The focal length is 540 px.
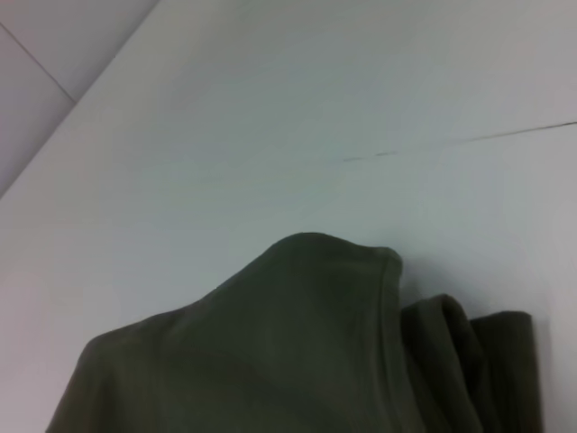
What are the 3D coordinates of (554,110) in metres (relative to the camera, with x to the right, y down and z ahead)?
(0.154, -0.064, 0.326)

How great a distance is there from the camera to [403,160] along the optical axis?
0.365 metres

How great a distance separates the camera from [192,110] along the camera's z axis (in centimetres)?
60.8

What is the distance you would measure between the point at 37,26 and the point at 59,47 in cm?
4.3

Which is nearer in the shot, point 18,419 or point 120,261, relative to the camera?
point 18,419

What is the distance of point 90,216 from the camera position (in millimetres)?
561

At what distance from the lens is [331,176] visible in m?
0.394

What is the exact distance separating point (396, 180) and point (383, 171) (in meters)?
0.016

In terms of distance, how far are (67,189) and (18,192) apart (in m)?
0.129

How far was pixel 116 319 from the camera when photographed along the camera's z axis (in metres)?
0.409

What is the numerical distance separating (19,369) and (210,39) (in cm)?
48.0

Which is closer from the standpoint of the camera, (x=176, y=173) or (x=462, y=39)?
(x=462, y=39)

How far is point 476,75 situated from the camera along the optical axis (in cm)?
38.7

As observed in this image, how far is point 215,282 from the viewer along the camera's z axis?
38.0cm

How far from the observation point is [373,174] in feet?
1.215

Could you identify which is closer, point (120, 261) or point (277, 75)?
point (120, 261)

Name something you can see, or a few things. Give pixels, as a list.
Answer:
- shirt (297, 343)

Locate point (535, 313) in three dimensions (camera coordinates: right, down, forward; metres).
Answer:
(0.108, 0.042, 0.246)
